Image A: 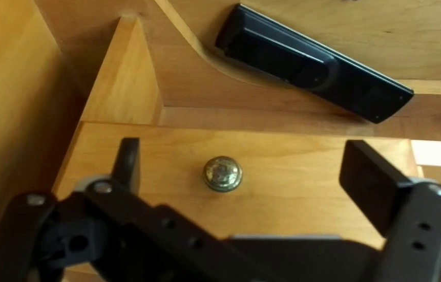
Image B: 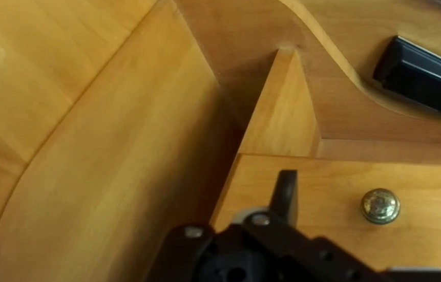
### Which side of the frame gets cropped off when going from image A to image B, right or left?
right

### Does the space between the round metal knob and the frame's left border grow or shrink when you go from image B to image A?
shrink

